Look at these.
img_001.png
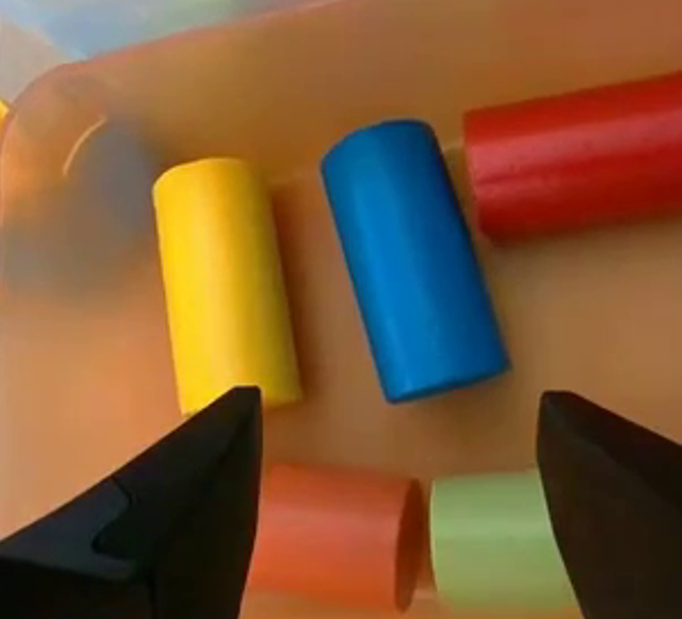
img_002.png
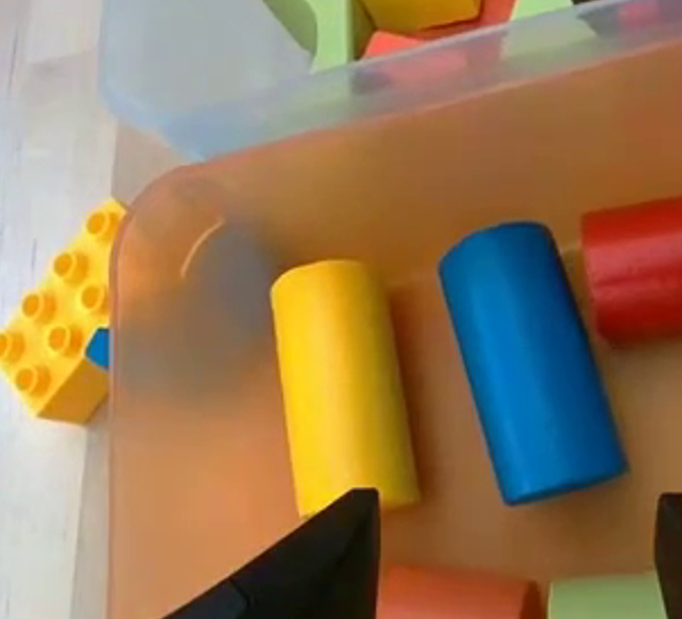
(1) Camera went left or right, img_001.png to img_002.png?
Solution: Left
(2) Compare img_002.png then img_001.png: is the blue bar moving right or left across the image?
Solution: Left
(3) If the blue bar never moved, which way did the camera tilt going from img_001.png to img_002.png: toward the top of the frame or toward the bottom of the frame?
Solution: Toward the top of the frame
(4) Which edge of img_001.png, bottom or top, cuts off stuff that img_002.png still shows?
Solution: Top
